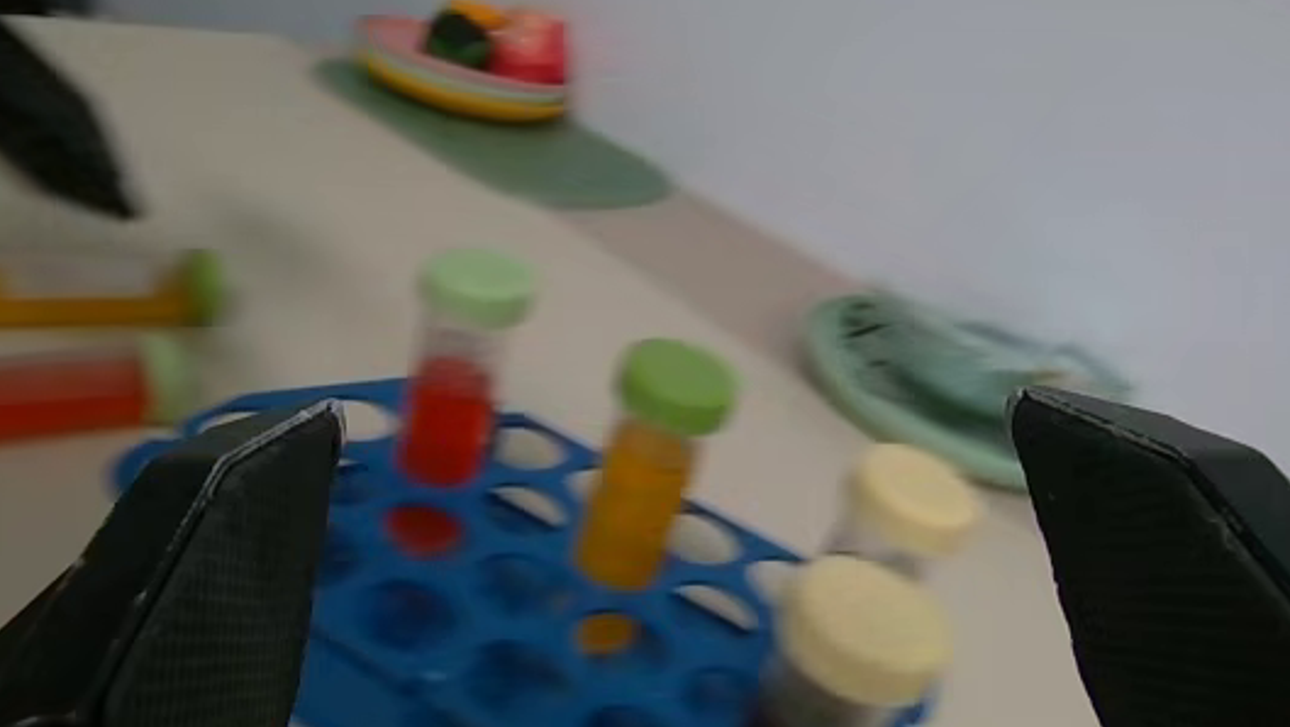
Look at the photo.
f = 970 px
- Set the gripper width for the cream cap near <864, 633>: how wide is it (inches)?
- Maybe 1.3 inches.
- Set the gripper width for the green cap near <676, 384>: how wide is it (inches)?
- Maybe 1.2 inches.
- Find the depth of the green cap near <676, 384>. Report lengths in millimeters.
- 260 millimeters or so.
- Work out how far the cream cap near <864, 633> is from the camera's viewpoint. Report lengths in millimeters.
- Roughly 195 millimeters from the viewpoint.
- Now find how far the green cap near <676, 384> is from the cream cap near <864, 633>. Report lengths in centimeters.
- Around 8.8 centimeters.
